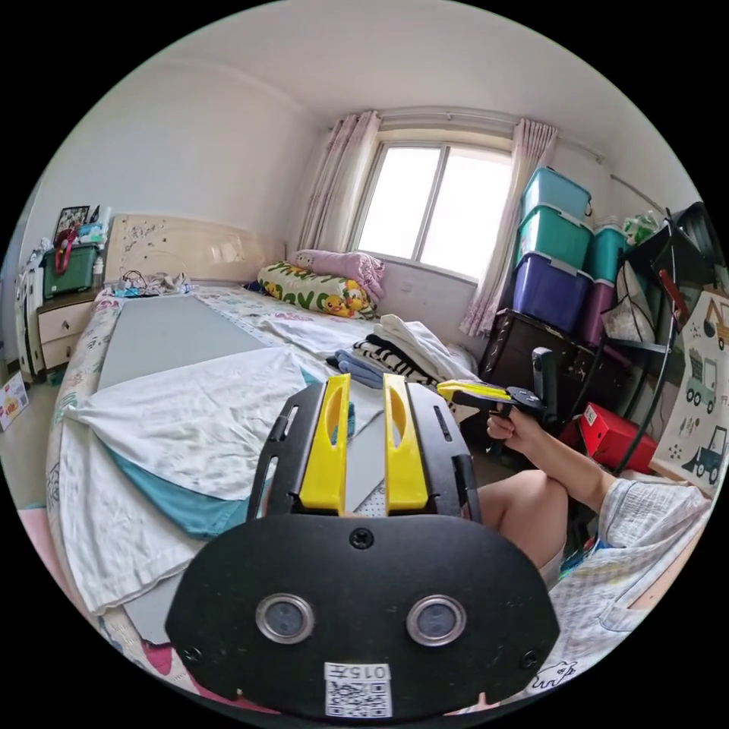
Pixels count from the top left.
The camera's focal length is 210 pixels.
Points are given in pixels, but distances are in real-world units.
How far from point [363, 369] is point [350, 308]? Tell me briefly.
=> That's roughly 4.2 feet.
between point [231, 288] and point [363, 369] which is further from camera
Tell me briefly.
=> Point [231, 288] is further.
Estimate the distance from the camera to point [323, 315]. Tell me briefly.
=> 5.3 feet.
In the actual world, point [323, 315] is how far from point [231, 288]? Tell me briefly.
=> Somewhere around 3.9 feet.
